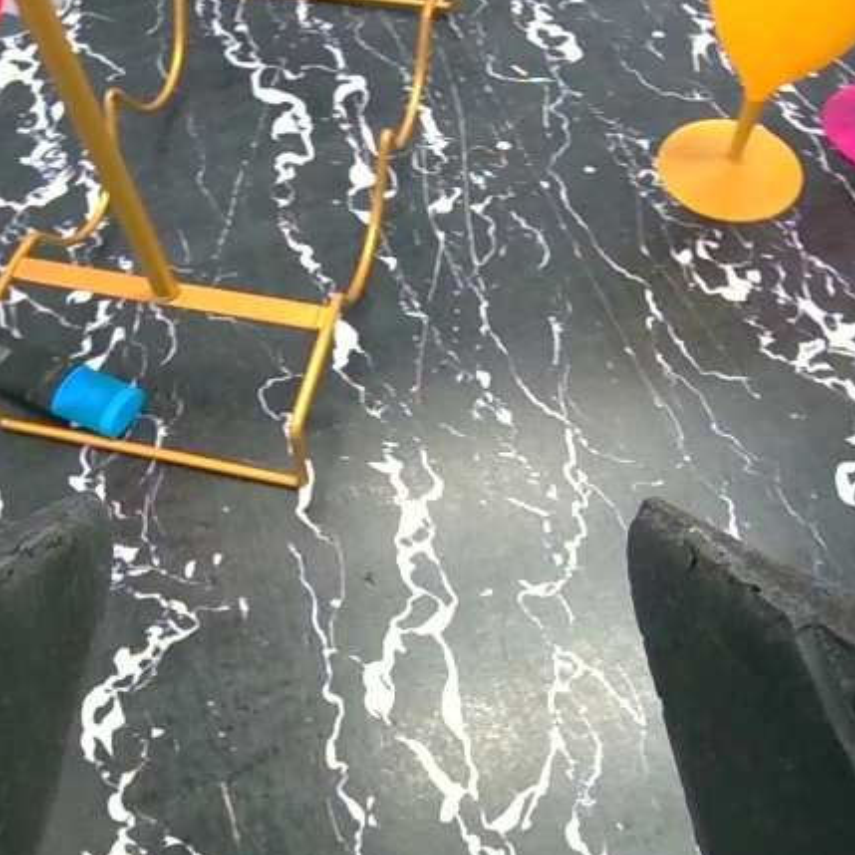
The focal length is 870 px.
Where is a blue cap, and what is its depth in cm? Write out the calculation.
Location: (94, 403)
Opposite edges: (59, 383), (132, 420)
Apparent size = sqrt((132 - 59)^2 + (420 - 383)^2) = 82 px
Actual size: about 3.7 cm
Depth = focal length * actual size / apparent size = 870 * 3.7 / 82 = 39.3 cm
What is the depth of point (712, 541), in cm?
11.8
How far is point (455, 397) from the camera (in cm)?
39.1
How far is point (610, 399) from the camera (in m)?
0.388
